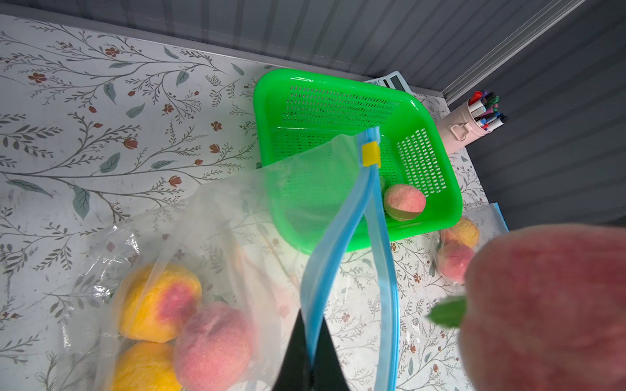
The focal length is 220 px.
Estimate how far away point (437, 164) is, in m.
0.443
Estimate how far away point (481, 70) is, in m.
0.665
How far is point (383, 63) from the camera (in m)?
0.575
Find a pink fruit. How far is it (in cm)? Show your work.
Location: (214, 342)
Edges: (175, 346), (252, 346)
Apparent size = 252 − 175 = 77 px
Physical size ≈ 7.0 cm
Depth = focal length × physical size ÷ apparent size = 220 × 7.0 ÷ 77 = 20.0 cm
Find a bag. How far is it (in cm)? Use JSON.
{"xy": [196, 281], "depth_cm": 24.5}
